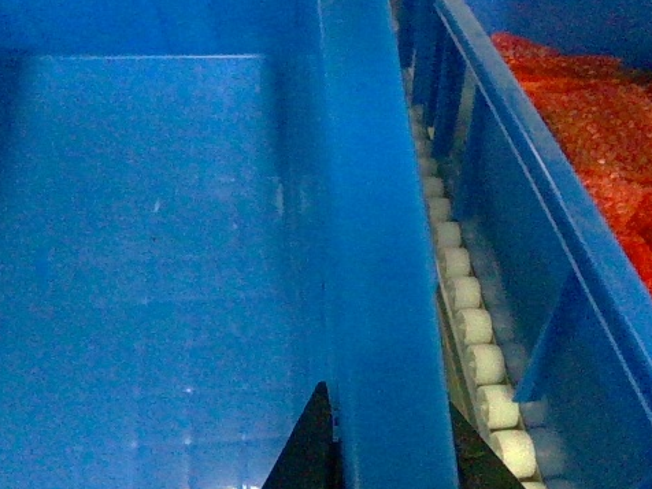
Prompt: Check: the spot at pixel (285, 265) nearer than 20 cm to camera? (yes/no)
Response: no

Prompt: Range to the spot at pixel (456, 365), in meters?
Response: I'd say 0.419 m.

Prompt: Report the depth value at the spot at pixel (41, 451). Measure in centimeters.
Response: Estimated at 21.7 cm.

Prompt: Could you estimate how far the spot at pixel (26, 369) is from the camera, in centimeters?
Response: Roughly 23.2 cm from the viewpoint.

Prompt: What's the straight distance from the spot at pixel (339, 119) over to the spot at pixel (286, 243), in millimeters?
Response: Around 175 mm.

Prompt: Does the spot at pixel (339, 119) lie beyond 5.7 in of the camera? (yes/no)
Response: no

